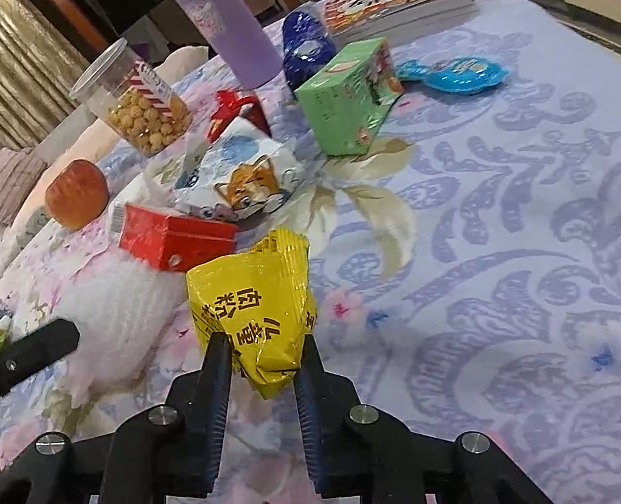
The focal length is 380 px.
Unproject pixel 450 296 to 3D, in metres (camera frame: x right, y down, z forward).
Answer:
(0.055, 0.017, 0.140)

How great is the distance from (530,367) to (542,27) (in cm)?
26.9

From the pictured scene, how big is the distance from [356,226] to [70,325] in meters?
0.15

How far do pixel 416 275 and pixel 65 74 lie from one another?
2.81m

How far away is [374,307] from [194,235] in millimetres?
96

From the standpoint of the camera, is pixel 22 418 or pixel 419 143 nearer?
pixel 419 143

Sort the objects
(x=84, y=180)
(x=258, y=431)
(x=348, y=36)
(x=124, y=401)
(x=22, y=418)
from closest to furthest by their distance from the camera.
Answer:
(x=258, y=431) → (x=124, y=401) → (x=22, y=418) → (x=348, y=36) → (x=84, y=180)

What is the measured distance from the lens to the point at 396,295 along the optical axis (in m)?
0.15

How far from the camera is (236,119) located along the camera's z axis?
0.22m

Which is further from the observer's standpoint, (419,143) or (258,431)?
(419,143)

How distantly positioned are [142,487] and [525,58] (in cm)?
29.1

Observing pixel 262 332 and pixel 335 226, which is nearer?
pixel 262 332

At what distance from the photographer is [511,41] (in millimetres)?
224

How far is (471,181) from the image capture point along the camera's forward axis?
6.55 inches

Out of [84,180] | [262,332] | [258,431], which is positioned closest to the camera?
[262,332]

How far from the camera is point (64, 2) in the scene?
178.0 cm

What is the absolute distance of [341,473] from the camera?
0.215 feet

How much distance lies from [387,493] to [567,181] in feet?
0.48

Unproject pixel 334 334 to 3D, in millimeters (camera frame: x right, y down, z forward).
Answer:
(10, 34, 154)

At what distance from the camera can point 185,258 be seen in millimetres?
181

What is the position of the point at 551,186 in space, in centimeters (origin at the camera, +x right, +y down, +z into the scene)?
(10.9, -2.8, 14.0)

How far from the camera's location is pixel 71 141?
2084mm

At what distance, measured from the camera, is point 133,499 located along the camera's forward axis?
0.05 m
